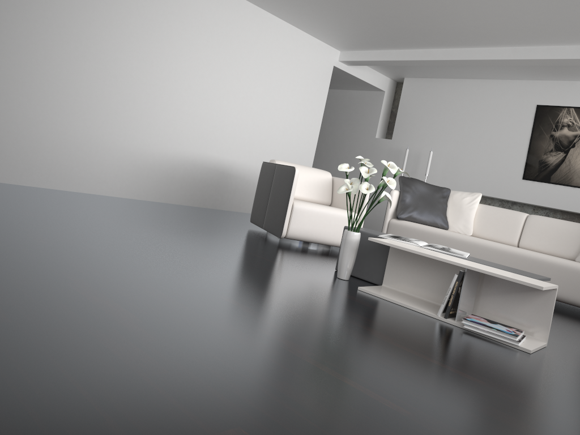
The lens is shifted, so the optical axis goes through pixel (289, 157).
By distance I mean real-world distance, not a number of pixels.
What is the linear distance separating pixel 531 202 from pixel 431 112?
77.4 inches

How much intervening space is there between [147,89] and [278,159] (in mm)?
2124

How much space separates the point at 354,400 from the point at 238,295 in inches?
37.5

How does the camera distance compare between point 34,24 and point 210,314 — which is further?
point 34,24

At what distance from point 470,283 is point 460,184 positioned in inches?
183

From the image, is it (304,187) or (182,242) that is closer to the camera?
(182,242)

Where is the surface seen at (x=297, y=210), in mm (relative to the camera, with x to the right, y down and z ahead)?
(64, 445, 4164)

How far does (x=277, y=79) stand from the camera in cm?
643

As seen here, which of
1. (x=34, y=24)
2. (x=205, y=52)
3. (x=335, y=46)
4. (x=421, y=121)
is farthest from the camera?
(x=421, y=121)

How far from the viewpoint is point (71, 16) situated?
451cm

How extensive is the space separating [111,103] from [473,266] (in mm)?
3707

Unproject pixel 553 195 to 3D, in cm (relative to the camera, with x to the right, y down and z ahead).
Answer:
(329, 48, 624)

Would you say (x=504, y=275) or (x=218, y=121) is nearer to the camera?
(x=504, y=275)

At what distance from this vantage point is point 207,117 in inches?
225

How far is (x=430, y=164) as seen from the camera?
23.3ft

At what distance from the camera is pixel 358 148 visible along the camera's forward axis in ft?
27.4

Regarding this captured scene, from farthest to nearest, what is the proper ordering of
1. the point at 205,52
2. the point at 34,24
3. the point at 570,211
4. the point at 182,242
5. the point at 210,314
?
the point at 570,211, the point at 205,52, the point at 34,24, the point at 182,242, the point at 210,314

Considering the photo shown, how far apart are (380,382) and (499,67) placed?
573 cm

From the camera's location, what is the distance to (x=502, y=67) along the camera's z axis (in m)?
6.36

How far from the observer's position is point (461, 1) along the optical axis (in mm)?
4662

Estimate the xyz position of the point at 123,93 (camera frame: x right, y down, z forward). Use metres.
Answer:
(-1.65, -0.64, 4.95)

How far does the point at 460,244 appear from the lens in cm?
444

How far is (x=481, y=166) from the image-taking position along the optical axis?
6912 mm
